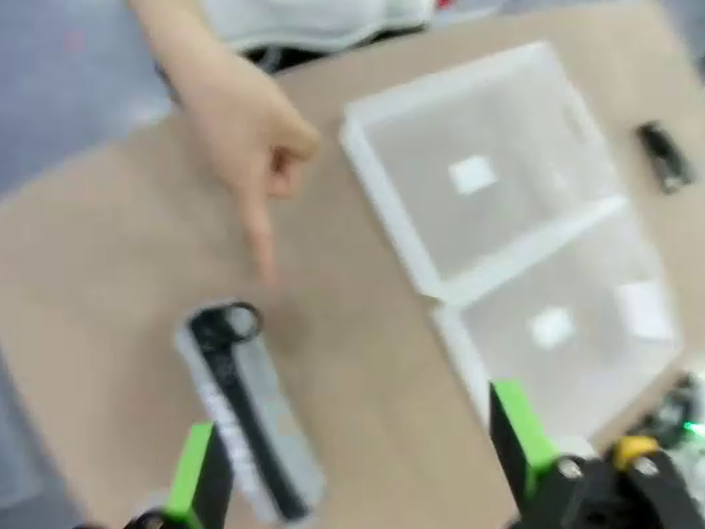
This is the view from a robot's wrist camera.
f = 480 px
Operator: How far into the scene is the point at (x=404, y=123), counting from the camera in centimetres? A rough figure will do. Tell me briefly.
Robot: I'd say 54cm.
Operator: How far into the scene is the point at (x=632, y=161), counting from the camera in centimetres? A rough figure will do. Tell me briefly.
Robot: I'd say 64cm.
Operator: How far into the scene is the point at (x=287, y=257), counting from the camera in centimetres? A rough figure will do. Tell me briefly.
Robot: I'd say 49cm.
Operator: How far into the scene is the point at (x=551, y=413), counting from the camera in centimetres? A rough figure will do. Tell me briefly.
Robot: I'd say 55cm.
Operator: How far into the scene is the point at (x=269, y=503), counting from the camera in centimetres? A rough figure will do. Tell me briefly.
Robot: I'd say 38cm.
